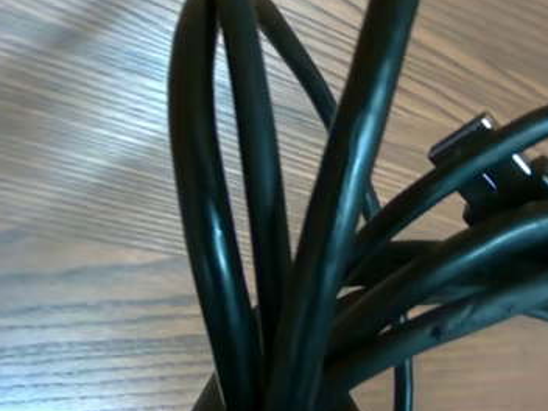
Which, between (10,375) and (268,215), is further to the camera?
(10,375)

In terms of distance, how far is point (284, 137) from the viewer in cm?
27.3

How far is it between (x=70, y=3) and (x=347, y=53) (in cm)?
14.5

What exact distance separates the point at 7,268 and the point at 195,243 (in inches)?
7.70

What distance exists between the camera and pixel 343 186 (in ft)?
0.202

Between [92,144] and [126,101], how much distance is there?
2.5cm

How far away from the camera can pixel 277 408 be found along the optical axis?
0.062 meters

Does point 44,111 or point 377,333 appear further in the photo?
point 44,111

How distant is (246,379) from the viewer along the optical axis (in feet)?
0.216

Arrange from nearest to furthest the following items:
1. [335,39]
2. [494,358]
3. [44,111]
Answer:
[44,111] < [335,39] < [494,358]

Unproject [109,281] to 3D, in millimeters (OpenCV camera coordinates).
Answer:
(-79, 36, 247)

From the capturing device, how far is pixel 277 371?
6.3cm

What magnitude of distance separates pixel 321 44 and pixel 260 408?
0.240 metres

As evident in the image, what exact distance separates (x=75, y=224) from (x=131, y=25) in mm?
96

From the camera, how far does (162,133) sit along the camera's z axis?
247 millimetres

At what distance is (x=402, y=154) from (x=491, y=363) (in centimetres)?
17.3

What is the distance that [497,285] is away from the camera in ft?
0.248

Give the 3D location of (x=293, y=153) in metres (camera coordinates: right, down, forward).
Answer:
(0.011, -0.029, 0.277)

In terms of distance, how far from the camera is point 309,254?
63 millimetres

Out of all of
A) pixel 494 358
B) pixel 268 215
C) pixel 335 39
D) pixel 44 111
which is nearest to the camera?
pixel 268 215

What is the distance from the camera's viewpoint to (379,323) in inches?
2.95

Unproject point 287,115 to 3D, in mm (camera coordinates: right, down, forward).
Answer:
(7, -49, 273)
